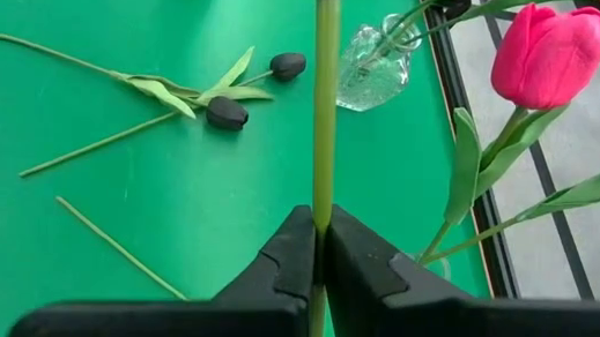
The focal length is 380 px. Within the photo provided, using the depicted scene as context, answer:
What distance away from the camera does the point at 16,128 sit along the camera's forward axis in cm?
36.1

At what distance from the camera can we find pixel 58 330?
1.30 inches

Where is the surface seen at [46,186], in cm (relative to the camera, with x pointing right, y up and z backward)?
(-25.1, -1.8, -35.2)

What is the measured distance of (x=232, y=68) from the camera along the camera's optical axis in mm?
448

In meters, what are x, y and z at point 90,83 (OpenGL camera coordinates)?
(-0.235, 0.096, -0.402)

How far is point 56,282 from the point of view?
0.328 m

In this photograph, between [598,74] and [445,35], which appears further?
[598,74]

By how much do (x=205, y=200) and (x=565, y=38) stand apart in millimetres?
330

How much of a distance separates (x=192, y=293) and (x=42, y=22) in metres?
0.355

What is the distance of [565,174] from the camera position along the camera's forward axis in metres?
1.768

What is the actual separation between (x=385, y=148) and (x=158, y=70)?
0.984ft

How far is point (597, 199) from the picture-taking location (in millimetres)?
250

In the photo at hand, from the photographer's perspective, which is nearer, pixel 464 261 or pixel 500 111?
pixel 464 261

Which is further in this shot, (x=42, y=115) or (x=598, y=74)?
(x=598, y=74)

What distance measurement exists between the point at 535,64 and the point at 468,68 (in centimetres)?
182.9

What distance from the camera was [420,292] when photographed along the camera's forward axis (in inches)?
2.45

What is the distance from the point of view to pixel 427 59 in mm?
584

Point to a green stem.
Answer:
(324,95)
